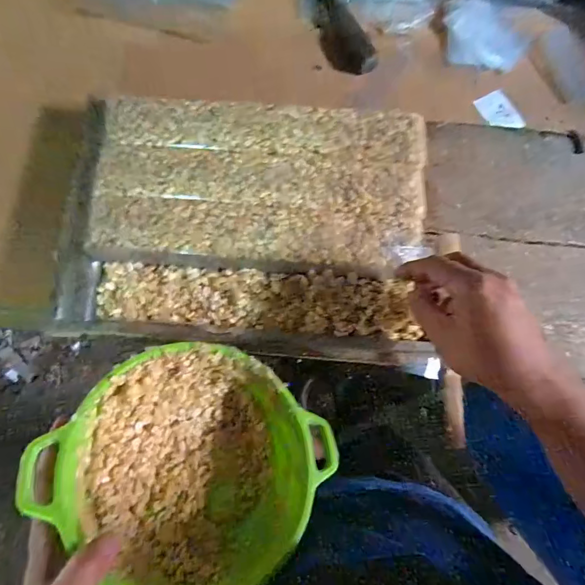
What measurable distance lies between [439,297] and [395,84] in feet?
1.211

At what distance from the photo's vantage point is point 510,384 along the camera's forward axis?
1.022ft

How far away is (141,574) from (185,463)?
0.096 metres

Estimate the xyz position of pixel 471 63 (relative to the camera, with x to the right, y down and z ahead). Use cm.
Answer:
(25.5, -32.8, 57.6)

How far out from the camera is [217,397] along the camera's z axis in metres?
0.410

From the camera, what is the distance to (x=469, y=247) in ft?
1.588

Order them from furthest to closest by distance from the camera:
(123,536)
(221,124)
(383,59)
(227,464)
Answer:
(383,59) > (221,124) > (227,464) > (123,536)

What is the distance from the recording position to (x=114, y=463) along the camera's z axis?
0.344 meters

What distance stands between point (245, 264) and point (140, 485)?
0.241m

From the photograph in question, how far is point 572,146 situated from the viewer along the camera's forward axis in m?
0.510

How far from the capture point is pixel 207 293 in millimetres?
409

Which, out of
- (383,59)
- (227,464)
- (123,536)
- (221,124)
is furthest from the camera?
(383,59)

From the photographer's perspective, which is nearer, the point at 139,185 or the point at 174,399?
the point at 174,399

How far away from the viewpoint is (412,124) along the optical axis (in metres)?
0.462

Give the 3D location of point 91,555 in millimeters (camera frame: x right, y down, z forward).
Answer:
(-135, 177, 253)

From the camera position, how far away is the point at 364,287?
1.381 feet

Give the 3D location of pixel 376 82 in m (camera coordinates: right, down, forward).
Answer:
(0.115, -0.293, 0.551)

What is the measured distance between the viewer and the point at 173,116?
44.4 cm

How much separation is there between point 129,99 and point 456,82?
0.451 meters

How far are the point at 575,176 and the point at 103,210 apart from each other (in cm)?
57.1

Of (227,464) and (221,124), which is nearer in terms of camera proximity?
(227,464)

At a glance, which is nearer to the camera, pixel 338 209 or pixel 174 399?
pixel 174 399

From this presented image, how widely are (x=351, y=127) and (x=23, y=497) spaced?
0.466 meters
